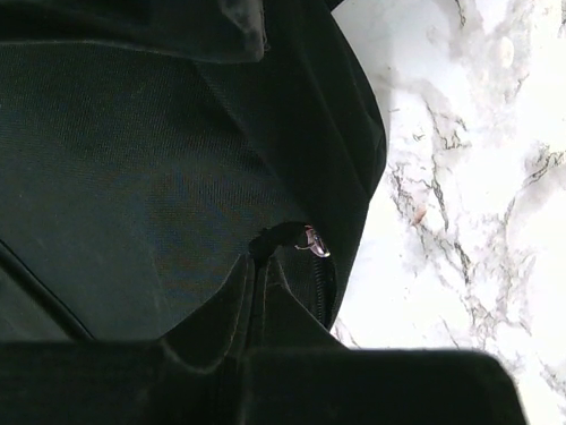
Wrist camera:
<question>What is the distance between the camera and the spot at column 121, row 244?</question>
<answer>Approximately 0.20 meters.</answer>
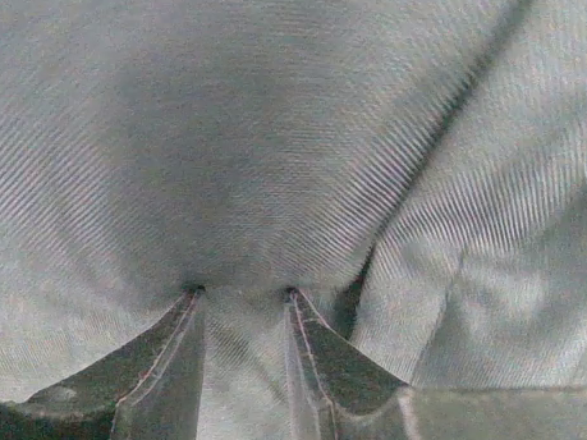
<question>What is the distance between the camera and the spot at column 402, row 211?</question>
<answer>Approximately 0.13 meters.</answer>
